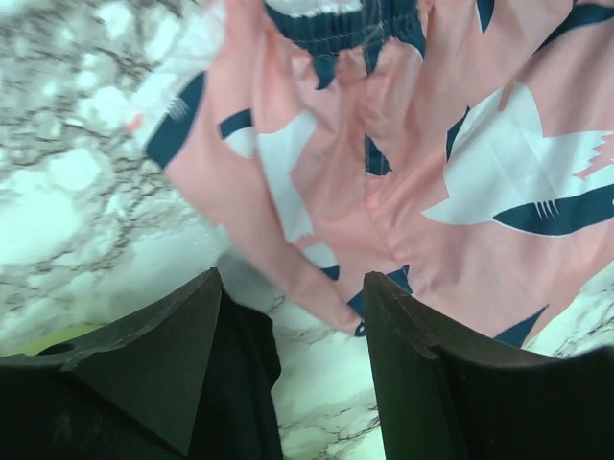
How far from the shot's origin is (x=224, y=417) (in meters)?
0.183

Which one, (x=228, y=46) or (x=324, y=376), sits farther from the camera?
(x=324, y=376)

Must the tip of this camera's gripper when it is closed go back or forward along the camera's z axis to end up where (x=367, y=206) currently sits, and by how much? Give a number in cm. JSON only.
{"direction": "forward", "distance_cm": 5.6}

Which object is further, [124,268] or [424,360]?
[124,268]

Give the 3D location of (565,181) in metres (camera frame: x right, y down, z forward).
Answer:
(0.132, -0.027, 0.192)

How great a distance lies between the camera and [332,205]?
20.2cm

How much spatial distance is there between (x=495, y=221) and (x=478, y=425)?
6.60 inches

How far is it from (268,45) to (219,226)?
0.337ft

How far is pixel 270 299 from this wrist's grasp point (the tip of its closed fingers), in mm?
96

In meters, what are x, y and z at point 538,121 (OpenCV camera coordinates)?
(0.113, -0.056, 0.183)

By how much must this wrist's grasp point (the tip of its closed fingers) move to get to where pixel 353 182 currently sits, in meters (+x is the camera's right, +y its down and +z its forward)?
(0.030, -0.047, 0.052)

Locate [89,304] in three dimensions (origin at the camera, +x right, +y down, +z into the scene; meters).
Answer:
(-0.148, 0.047, 0.251)

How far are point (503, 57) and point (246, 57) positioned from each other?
124mm

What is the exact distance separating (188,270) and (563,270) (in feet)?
0.731

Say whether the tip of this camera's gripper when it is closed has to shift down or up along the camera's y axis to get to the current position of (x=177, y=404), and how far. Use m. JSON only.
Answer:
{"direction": "down", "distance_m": 0.026}

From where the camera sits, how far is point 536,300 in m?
0.218

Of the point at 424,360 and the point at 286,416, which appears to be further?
the point at 286,416

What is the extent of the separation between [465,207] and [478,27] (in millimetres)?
86

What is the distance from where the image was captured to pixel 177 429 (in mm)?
99

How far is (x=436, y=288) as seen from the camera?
220 mm

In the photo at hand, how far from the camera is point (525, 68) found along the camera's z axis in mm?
176

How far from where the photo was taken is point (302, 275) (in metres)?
0.221

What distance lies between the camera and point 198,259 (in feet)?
0.769

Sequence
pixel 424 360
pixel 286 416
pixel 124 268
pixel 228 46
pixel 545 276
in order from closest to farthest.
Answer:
pixel 424 360
pixel 228 46
pixel 545 276
pixel 124 268
pixel 286 416

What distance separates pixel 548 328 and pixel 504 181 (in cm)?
10.8

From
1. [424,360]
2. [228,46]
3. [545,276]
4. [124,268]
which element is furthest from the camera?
[124,268]

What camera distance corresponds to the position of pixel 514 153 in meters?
0.188
